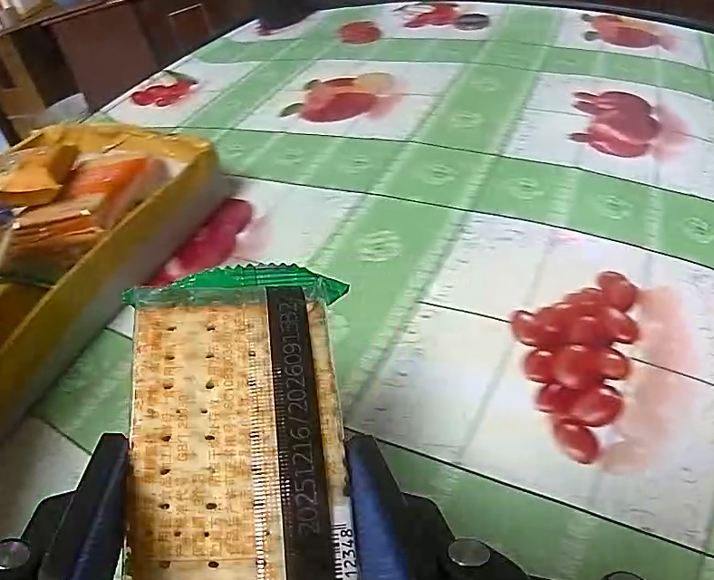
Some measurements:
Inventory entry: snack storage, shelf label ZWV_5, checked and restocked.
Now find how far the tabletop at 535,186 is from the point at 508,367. 12.2 centimetres
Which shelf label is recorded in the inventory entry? ZWV_5
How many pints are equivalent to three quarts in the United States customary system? Three quarts are equivalent to six pints.
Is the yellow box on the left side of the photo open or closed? Open at the top
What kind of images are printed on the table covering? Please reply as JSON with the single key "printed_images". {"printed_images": "red fruit"}
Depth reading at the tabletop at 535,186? 28.6 centimetres
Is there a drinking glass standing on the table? No, there is no drinking glass on the table.
